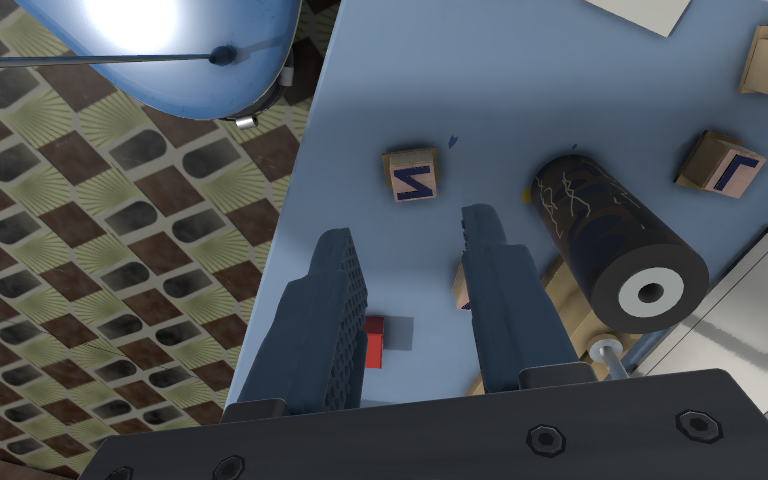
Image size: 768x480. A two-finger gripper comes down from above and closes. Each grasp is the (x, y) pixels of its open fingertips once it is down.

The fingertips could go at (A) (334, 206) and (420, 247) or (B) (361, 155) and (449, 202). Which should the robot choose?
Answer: B

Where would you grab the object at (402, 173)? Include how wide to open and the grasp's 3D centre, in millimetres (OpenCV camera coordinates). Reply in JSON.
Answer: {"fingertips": [[406, 130], [415, 205]], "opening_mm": 43, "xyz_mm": [15, -38, 242]}

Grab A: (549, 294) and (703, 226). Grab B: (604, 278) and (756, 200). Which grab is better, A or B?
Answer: A

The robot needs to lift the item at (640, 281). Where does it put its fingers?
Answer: [[551, 291], [688, 204]]

